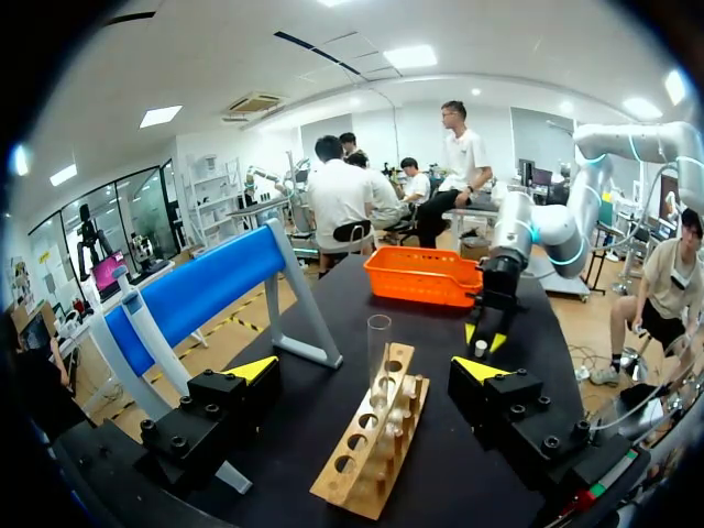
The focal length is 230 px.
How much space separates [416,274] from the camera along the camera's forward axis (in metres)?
0.528

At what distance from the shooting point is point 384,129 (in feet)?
15.232

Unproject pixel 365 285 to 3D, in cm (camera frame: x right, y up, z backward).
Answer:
(0.8, -3.1, -67.4)

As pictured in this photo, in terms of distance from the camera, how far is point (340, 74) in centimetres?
249.3

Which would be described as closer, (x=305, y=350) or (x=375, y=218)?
(x=305, y=350)

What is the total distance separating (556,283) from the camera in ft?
5.492

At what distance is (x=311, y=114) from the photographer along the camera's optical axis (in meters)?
4.392

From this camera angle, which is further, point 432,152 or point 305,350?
point 432,152

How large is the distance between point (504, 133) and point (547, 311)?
202.16 inches

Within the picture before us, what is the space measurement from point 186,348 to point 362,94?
14.960ft

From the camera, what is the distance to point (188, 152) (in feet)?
10.267

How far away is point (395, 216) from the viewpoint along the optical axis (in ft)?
7.578

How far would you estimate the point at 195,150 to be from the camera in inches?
127.49

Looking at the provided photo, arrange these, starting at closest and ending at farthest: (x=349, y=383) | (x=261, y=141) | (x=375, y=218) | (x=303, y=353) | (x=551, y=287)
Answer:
1. (x=349, y=383)
2. (x=303, y=353)
3. (x=551, y=287)
4. (x=375, y=218)
5. (x=261, y=141)

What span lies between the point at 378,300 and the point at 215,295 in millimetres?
422

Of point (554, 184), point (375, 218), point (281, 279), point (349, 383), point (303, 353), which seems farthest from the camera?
point (554, 184)

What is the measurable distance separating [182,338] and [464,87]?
14.977ft

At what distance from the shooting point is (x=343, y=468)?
0.230 meters

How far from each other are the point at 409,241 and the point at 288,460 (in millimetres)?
3101

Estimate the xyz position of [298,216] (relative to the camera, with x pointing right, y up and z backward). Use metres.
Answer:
(-0.820, 0.748, -2.840)

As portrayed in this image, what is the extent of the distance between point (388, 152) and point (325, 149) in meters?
4.048

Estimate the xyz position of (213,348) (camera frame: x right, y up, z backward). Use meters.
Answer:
(-1.181, -0.582, -1.514)

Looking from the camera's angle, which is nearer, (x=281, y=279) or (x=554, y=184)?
(x=281, y=279)
